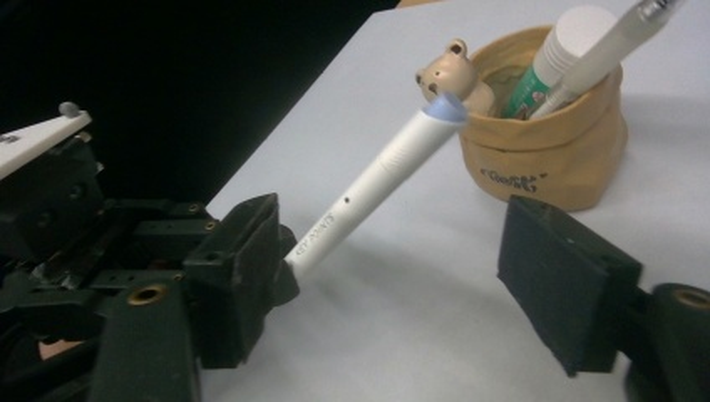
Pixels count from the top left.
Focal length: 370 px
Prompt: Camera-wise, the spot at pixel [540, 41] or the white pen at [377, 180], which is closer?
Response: The white pen at [377, 180]

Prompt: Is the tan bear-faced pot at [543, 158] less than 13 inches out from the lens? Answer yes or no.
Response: Yes

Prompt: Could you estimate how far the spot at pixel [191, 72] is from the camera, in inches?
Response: 30.9 inches

